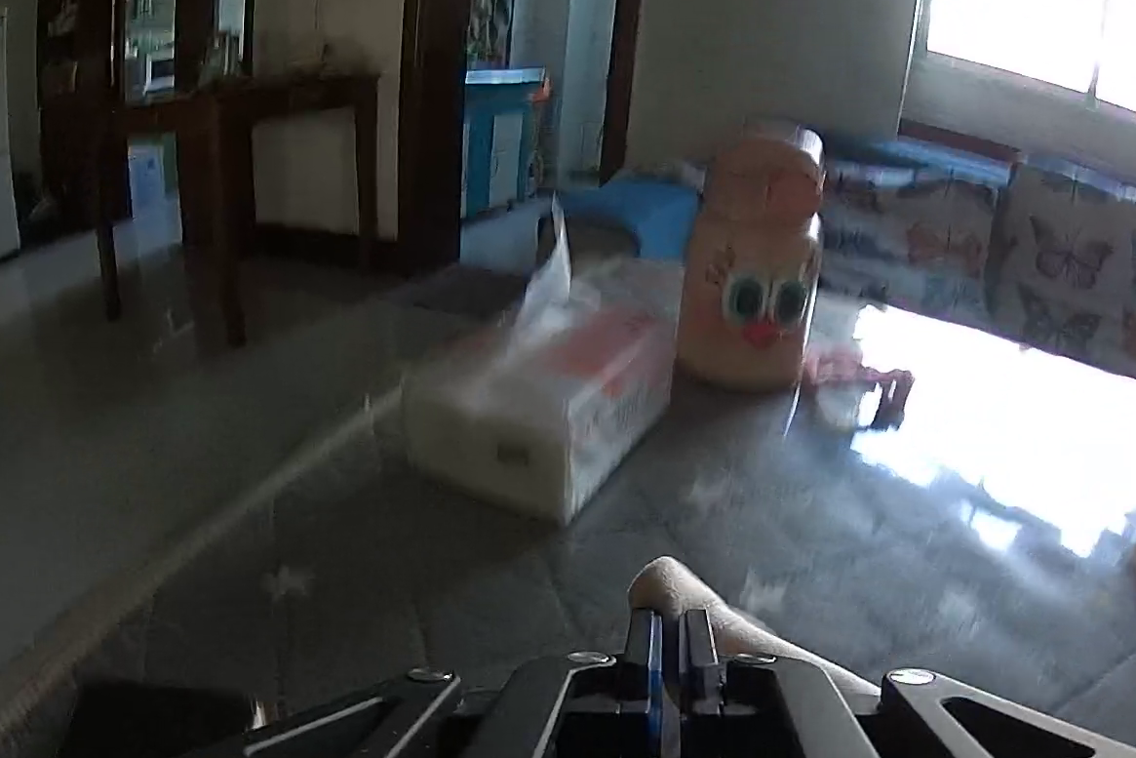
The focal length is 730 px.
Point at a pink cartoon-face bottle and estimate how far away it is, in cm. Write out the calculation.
Location: (752, 259)
Edge pixels: (687, 250), (818, 263)
Size in pixels = √((818 - 687)² + (263 - 250)²) = 132 px
Real size ≈ 7.9 cm
Depth = focal length × real size / size in pixels = 730 × 7.9 / 132 = 43.7 cm
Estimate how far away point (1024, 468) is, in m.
0.411
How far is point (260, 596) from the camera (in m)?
0.256
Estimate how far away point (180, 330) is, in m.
2.112
